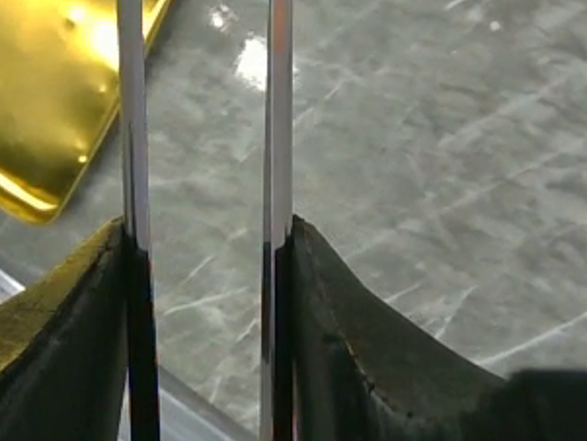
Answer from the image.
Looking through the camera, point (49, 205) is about sixteen inches away.
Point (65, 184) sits sixteen inches from the camera.
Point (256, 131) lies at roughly fifteen inches from the camera.
